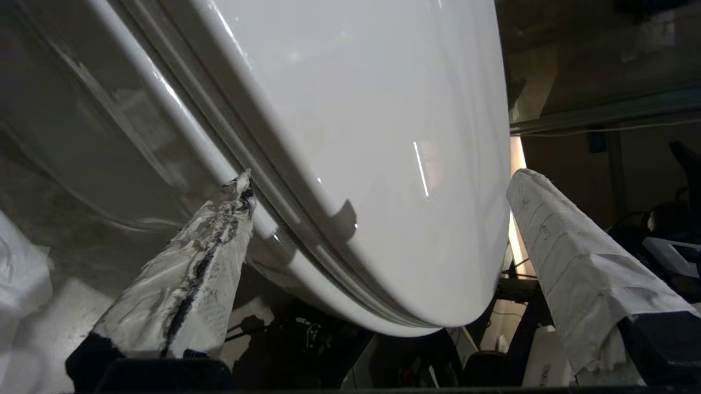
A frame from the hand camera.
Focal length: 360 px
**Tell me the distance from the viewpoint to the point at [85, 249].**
Its depth is about 18.7 inches.

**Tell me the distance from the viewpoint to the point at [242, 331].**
Its depth is about 24.6 inches.

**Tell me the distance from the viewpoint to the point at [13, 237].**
Its depth is about 16.5 inches.

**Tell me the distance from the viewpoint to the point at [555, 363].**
Its depth is about 16.2 inches.

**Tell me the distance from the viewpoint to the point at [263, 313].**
Its depth is about 25.8 inches.

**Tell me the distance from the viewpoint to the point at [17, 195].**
Its depth is about 17.0 inches.

